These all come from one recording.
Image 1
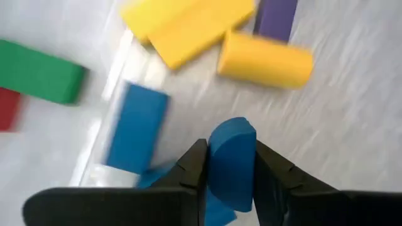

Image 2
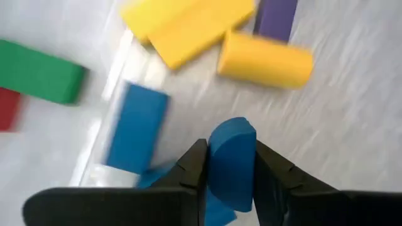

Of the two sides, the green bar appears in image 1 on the left.
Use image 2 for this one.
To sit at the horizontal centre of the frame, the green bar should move right.
